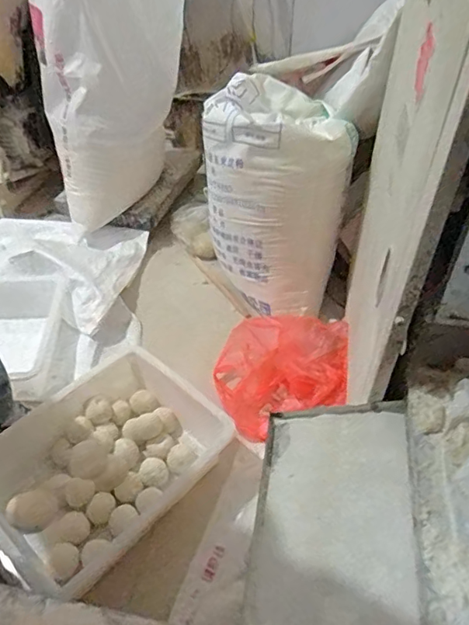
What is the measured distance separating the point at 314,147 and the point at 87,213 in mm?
738

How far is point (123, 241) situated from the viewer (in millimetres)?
1471

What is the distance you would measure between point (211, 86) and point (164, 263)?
0.670 meters

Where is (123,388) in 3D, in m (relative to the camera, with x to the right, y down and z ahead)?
(-0.239, 0.163, 1.096)

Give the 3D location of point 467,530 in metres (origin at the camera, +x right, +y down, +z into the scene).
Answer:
(0.250, 0.234, 0.545)

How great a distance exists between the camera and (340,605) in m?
0.601

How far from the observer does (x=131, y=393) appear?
109.8 centimetres

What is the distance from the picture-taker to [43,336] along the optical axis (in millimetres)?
1243

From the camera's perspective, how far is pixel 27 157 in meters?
1.516

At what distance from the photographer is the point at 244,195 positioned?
3.624ft

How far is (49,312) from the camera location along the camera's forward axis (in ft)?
4.118

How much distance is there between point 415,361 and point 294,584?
1.079 ft

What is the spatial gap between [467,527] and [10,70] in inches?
56.60

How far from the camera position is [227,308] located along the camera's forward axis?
4.409ft

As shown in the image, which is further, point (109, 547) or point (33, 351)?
point (33, 351)

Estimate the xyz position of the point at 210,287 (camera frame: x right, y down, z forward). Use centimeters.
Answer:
(-6.7, -7.0, 140.0)

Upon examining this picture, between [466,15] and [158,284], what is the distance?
1061 mm

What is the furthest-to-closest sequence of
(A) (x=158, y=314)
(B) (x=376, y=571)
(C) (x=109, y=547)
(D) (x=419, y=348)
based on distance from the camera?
(A) (x=158, y=314) → (C) (x=109, y=547) → (D) (x=419, y=348) → (B) (x=376, y=571)

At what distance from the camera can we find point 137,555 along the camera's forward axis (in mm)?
983

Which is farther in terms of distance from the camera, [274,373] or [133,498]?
[274,373]

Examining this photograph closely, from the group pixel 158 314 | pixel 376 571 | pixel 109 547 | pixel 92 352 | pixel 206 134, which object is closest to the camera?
pixel 376 571

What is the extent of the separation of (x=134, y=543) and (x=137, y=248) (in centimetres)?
78.9
